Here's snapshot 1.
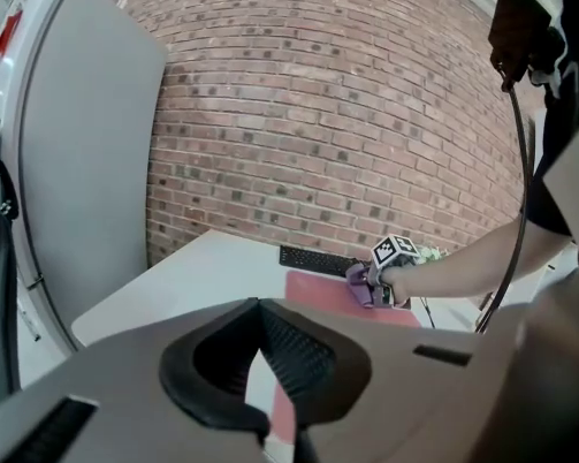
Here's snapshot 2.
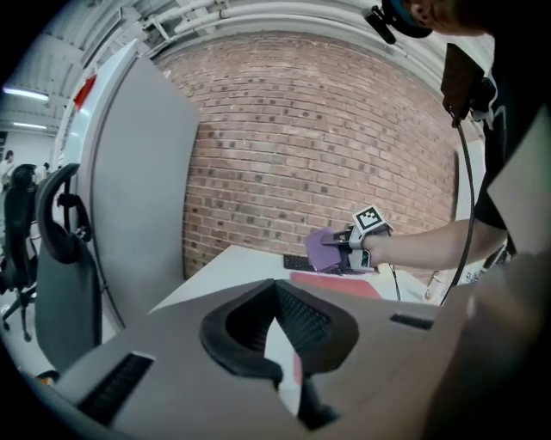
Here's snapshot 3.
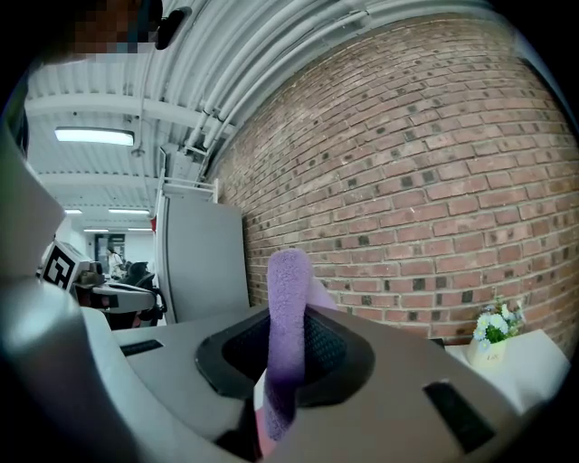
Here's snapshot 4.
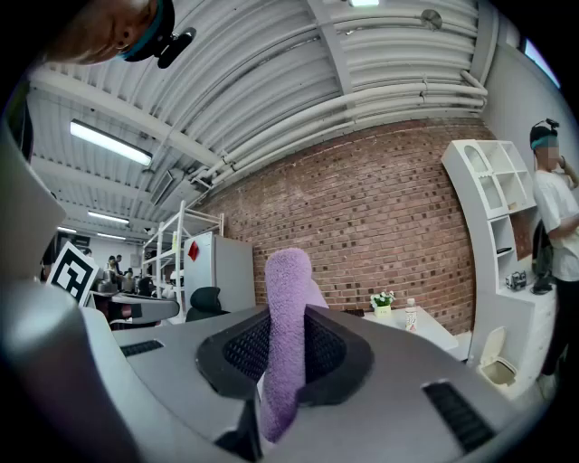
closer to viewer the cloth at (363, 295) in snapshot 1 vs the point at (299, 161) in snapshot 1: The cloth at (363, 295) in snapshot 1.
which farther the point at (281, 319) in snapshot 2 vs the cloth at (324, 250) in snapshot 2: The cloth at (324, 250) in snapshot 2.
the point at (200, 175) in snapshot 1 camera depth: 62 centimeters.
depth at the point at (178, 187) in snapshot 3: 110 centimeters.
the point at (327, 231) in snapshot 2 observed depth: 39 centimeters.
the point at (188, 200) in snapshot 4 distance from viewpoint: 217 centimeters.
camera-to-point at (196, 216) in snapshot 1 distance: 68 centimeters.
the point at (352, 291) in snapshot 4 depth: 104 centimeters.
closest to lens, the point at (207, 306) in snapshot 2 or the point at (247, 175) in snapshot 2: The point at (207, 306) in snapshot 2.
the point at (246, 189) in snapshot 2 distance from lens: 69 centimeters.
